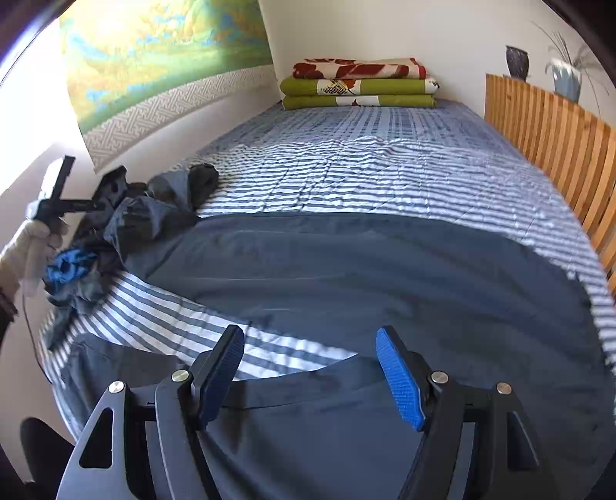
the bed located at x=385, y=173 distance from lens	41.8 cm.
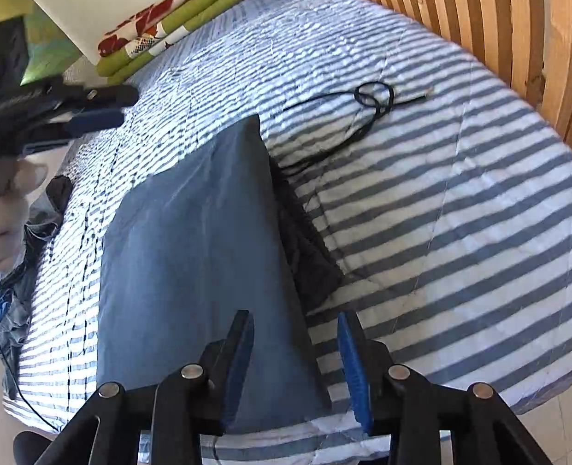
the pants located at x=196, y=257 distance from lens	19.8 cm.
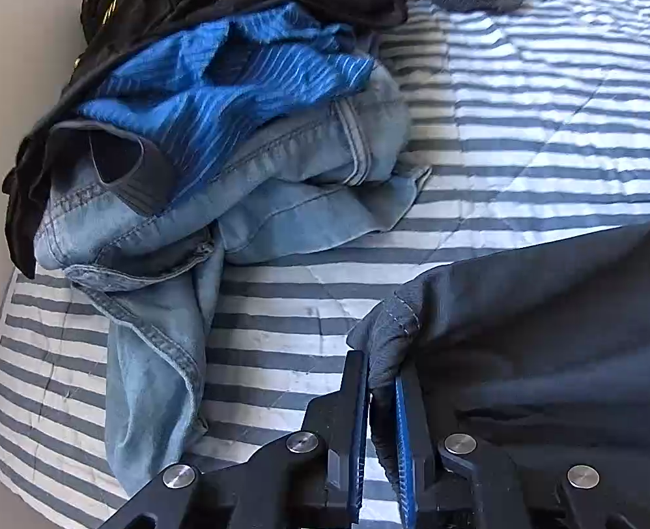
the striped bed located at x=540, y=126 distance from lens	23.3 cm.
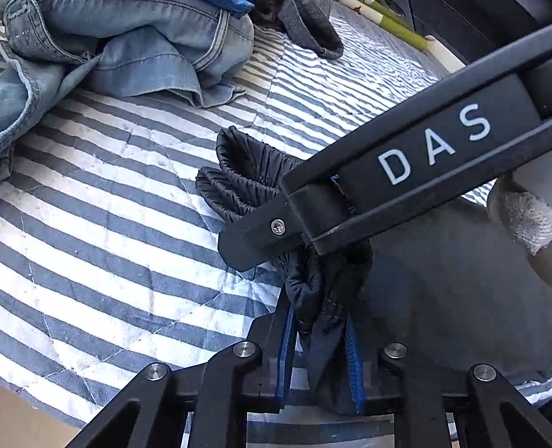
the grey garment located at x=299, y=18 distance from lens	34.4 cm.
